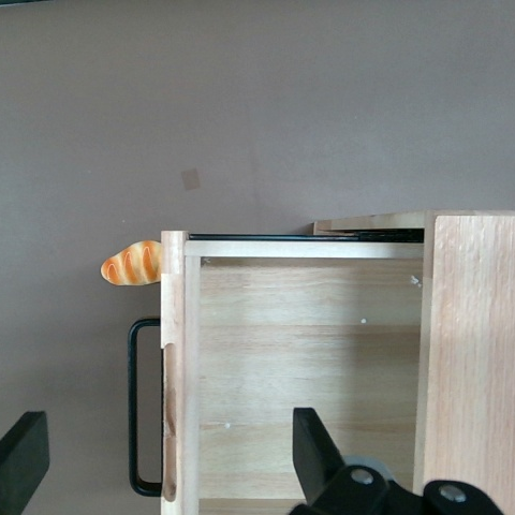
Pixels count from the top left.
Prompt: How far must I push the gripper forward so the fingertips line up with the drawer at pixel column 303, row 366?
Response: 22.7 cm ahead.

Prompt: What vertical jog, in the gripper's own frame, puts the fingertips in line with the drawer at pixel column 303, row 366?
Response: It's 8.6 cm down.

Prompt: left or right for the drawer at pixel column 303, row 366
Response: From what I can see, right.

